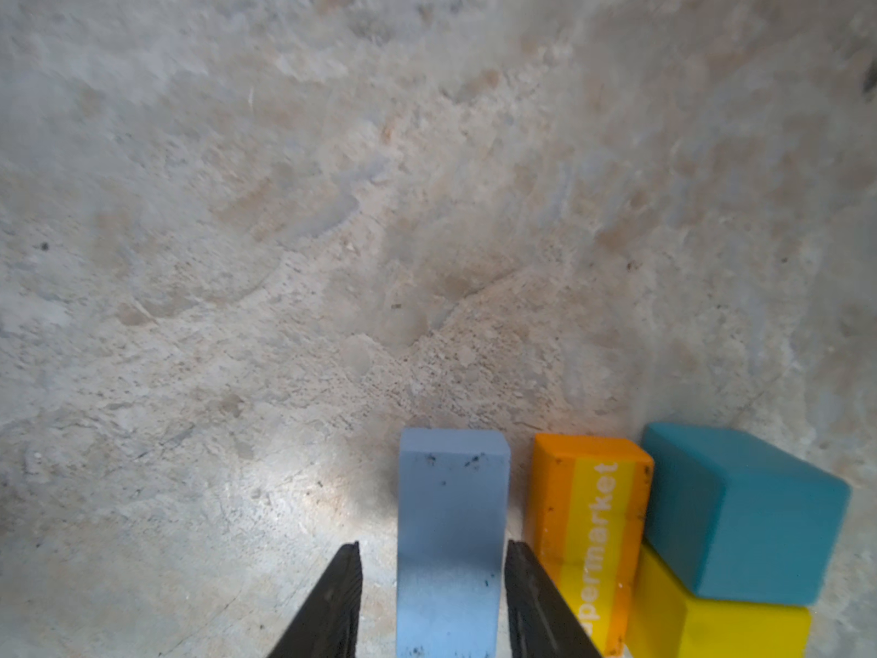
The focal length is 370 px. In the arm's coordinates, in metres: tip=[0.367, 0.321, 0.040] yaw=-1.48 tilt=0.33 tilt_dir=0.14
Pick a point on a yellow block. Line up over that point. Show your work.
Yellow block: at (678, 624)
Where the gripper would land: (426, 567)
Gap right in the picture ≈ 0.060 m
Gap up in the picture ≈ -0.009 m
Picture right, in the arm's axes = (cos(yaw), sin(yaw)) = (cos(-1.48), sin(-1.48)) = (0.091, -0.996)
Picture up, in the arm's axes = (-sin(yaw), cos(yaw)) = (0.996, 0.091)
Move = gap right * picture right + gap up * picture up = 0.060 * (0.091, -0.996) + (-0.009) * (0.996, 0.091) = (-0.004, -0.061) m
New position = tip + move = (0.367, 0.321) + (-0.004, -0.061) = (0.363, 0.260) m
Distance to move = sqrt((-0.004)^2 + (-0.061)^2) = 0.061 m
Lined up already (within 0.02 m)? 0.061 >= 0.02, so no
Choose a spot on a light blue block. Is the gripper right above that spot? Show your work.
Light blue block: at (452, 462)
Where the gripper would land: (426, 567)
Gap right in the picture ≈ 0.006 m
Gap up in the picture ≈ 0.026 m
Picture right, in the arm's axes = (cos(yaw), sin(yaw)) = (cos(-1.48), sin(-1.48)) = (0.091, -0.996)
Picture up, in the arm's axes = (-sin(yaw), cos(yaw)) = (0.996, 0.091)
Move = gap right * picture right + gap up * picture up = 0.006 * (0.091, -0.996) + 0.026 * (0.996, 0.091) = (0.026, -0.004) m
New position = tip + move = (0.367, 0.321) + (0.026, -0.004) = (0.393, 0.317) m
Distance to move = sqrt(0.026^2 + (-0.004)^2) = 0.026 m
Lined up (within 0.02 m)? 0.026 >= 0.02, so no
